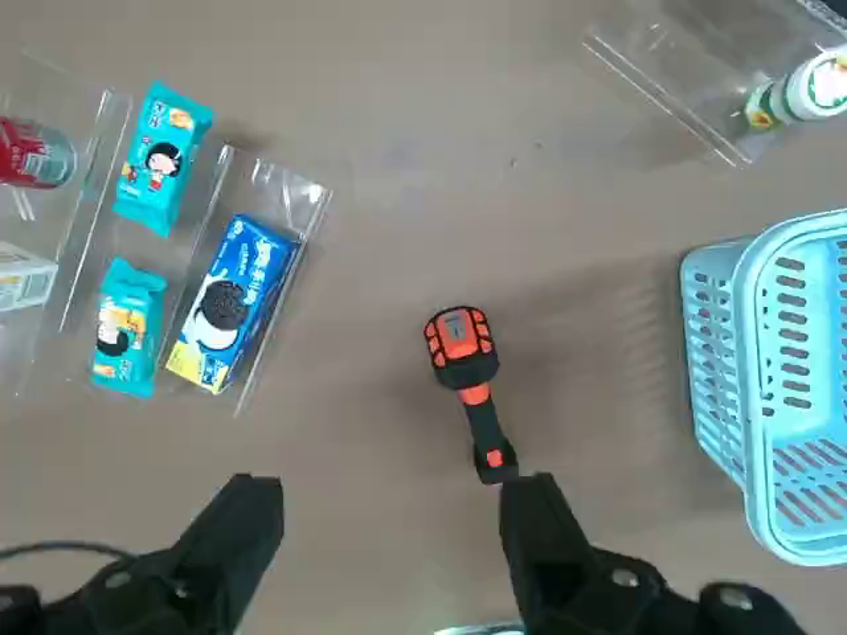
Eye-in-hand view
Hit the teal packet at (175, 122) sideways toward the farthest side edge of the frame. Which way is that, left or right?

right

In a per-half count of items, which half's total, right or left, does the teal packet at (175, 122) not add to?

right

